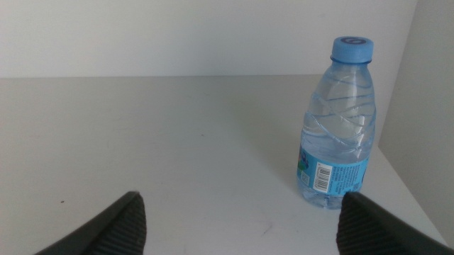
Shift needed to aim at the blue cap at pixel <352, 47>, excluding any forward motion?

right by 0.089 m and up by 0.046 m

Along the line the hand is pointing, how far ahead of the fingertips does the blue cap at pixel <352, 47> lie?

roughly 0.153 m

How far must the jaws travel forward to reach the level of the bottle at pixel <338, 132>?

roughly 0.157 m

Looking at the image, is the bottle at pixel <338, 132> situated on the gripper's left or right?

right

